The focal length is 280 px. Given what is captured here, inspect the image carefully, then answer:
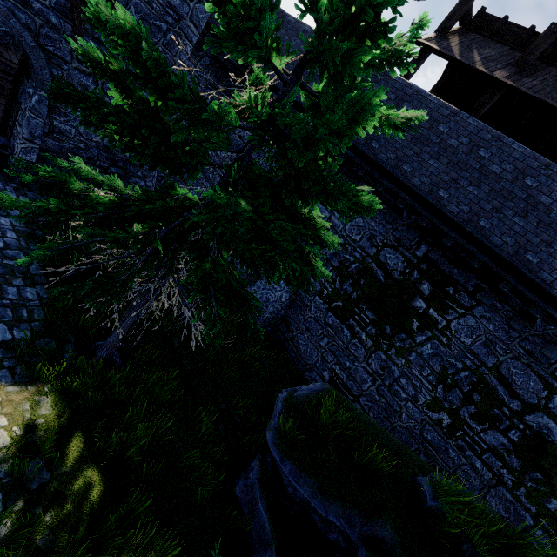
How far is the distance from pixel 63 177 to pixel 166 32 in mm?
8030

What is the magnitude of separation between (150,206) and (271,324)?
8.76 m

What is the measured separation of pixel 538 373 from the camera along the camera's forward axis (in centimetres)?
795

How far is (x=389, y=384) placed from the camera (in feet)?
32.8

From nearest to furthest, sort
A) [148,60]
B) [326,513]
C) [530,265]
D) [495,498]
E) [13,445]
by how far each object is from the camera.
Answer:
[148,60], [13,445], [326,513], [530,265], [495,498]

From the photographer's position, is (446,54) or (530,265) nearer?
(530,265)

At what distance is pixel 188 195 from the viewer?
14.8ft

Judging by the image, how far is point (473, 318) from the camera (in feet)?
28.8

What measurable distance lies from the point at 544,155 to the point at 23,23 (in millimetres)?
16989

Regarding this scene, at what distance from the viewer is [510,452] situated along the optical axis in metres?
8.21

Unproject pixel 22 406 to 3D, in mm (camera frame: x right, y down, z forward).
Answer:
(-4458, 2218, 4844)

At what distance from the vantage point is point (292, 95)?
3383 mm

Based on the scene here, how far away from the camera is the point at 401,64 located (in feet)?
13.1

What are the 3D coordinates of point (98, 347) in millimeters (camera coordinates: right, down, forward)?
(-4013, 1545, 6219)

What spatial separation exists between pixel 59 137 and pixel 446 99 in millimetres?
15250

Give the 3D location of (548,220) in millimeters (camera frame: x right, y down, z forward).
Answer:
(7346, -1573, 7570)

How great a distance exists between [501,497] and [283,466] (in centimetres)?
754

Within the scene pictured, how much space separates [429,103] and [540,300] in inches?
273

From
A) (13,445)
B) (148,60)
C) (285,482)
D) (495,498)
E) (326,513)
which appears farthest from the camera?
(495,498)

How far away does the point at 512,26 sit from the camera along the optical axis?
985 centimetres

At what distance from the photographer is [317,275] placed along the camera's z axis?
4152mm

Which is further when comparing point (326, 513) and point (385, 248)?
point (385, 248)

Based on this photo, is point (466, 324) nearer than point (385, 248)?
Yes
